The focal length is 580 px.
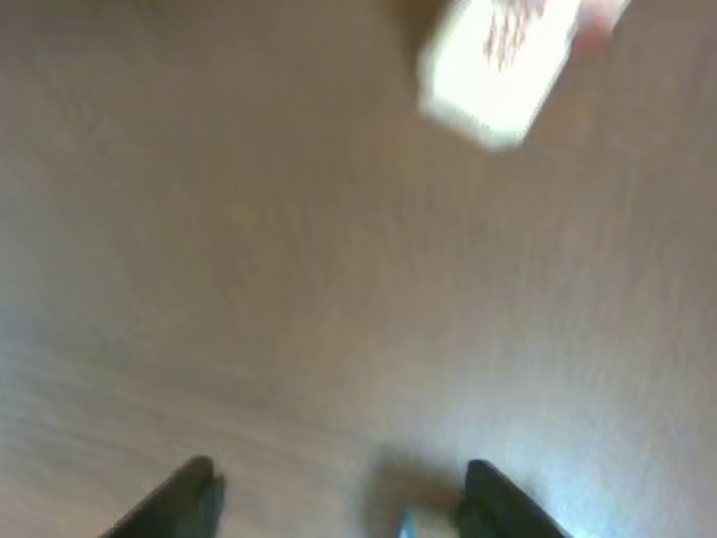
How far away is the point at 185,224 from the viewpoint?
19.4 centimetres

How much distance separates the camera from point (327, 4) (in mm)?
189

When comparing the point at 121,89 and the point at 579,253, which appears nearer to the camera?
the point at 121,89

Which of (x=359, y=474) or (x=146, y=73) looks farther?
(x=359, y=474)

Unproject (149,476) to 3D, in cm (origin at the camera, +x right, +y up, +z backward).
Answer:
(-7.6, -7.6, -20.5)

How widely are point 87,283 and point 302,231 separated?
7.6cm

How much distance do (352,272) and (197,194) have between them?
2.32 inches

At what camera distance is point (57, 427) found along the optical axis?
20.0cm

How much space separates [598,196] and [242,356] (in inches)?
5.42

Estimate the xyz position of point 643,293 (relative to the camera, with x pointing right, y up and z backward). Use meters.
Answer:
(0.103, -0.009, -0.212)

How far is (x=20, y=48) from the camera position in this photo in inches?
7.17

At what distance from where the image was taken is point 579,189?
0.205 metres

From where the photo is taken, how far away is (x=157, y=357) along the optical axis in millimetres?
199

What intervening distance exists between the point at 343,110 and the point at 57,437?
0.153 metres

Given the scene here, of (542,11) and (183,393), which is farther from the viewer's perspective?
(183,393)

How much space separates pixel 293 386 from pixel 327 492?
0.141 ft

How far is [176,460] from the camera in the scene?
0.205m

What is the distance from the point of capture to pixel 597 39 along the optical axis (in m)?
0.199

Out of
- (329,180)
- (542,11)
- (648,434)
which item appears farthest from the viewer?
(648,434)

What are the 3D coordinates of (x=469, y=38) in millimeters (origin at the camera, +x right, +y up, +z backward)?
(32, 66, -166)

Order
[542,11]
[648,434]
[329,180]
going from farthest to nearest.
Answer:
[648,434]
[329,180]
[542,11]

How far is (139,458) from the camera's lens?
8.01 inches

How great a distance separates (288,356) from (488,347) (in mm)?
72
